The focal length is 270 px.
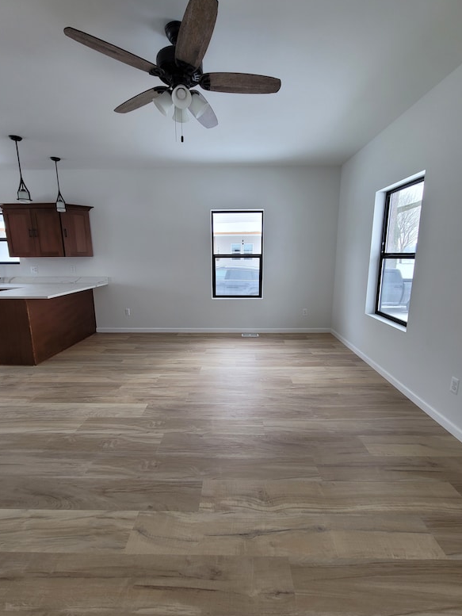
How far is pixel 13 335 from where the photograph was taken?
3.33m

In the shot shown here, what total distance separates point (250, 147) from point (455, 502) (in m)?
3.82

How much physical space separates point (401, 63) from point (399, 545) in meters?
3.00

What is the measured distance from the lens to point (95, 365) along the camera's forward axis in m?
3.39

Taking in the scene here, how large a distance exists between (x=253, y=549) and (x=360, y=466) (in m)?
0.91

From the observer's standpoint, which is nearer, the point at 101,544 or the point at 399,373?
the point at 101,544

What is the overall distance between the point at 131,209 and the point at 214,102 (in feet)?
8.48

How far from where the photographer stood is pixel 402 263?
2869mm

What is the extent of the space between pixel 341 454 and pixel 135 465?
1.42 metres

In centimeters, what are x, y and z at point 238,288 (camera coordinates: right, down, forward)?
(12, -35, 472)

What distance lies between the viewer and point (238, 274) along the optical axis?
467cm

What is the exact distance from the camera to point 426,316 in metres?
2.35

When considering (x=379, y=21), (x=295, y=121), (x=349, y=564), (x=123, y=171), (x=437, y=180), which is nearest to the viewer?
(x=349, y=564)

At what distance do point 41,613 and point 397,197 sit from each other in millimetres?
4068

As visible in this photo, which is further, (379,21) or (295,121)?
(295,121)

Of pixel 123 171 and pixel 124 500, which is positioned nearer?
pixel 124 500

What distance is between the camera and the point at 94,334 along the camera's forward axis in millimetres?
4722

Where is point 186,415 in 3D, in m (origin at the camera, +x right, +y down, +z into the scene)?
(-0.39, 0.94, 2.34)

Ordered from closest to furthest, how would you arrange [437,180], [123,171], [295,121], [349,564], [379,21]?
[349,564] < [379,21] < [437,180] < [295,121] < [123,171]

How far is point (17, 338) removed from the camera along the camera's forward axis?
10.9 feet

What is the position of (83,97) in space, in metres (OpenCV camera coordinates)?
(-1.29, -1.84, 2.26)

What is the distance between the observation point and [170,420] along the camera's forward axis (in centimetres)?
227

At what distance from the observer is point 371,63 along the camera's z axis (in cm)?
188
